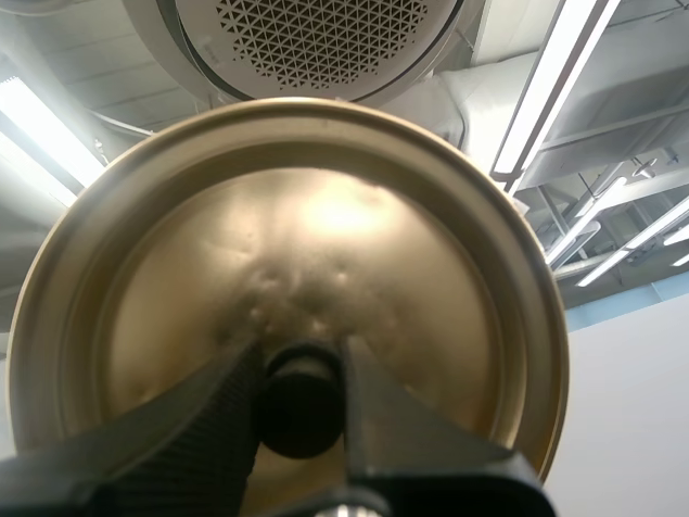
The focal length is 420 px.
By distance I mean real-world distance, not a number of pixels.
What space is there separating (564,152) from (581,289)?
329.9cm

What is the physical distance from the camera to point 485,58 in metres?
2.22

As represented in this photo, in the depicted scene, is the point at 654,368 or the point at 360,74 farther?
the point at 360,74

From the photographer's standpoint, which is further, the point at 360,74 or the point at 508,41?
the point at 508,41

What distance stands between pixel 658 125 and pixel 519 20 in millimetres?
1347

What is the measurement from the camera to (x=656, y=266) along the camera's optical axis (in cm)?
527.7

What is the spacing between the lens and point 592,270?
521.5 centimetres

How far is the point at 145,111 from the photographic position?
8.034 ft

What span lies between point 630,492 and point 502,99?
2.05m

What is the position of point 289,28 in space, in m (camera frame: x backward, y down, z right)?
(-0.920, -0.504, -0.121)

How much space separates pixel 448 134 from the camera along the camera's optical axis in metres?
2.09

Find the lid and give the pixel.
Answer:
[322, 236]

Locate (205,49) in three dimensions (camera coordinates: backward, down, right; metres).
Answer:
(-0.903, -0.449, -0.298)

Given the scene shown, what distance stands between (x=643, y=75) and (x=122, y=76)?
107.59 inches

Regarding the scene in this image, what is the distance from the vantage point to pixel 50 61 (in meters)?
2.05

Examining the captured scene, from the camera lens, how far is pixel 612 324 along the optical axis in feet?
1.93

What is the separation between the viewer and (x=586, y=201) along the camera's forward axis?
3860 mm

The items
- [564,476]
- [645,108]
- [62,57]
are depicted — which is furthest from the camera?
[645,108]
